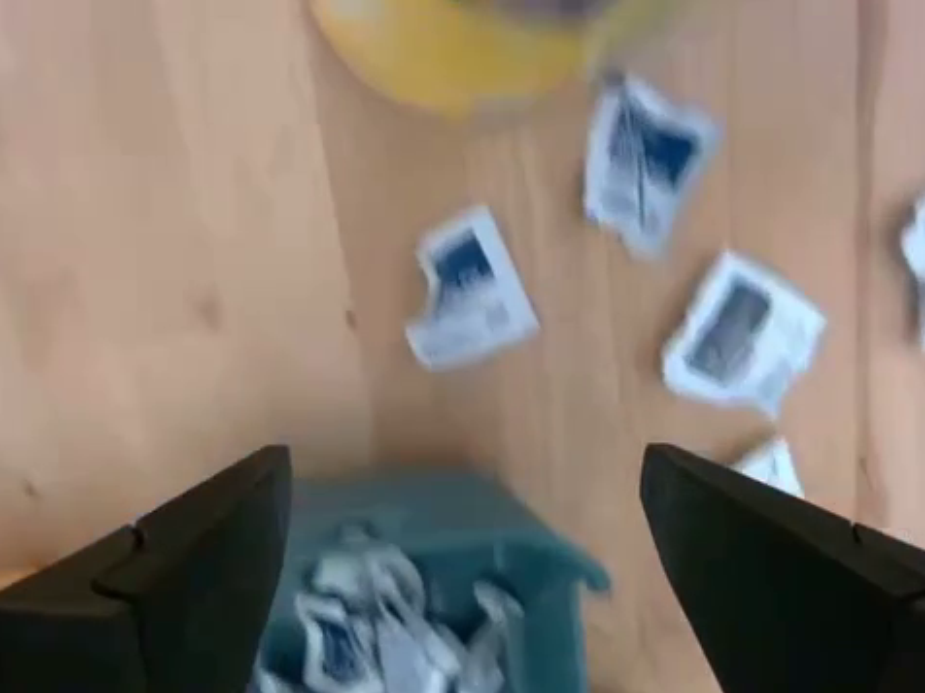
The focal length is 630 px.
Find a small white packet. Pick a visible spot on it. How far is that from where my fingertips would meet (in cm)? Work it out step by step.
Where the fingertips would meet: pixel (464, 466), depth ≈ 11.0 cm
Small white packet: pixel (739, 350), depth ≈ 22.9 cm
Ahead = object depth - fingertip depth = 22.9 - 11.0 = 11.9 cm
Right of the fingertips ≈ 11.2 cm
Down from the fingertips ≈ -2.1 cm
Distance = sqrt(ahead^2 + right^2 + down^2) = sqrt(11.9^2 + 11.2^2 + (-2.1)^2) = 16.5 cm
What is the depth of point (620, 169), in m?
0.213
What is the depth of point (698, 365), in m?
0.230
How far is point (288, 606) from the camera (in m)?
0.239
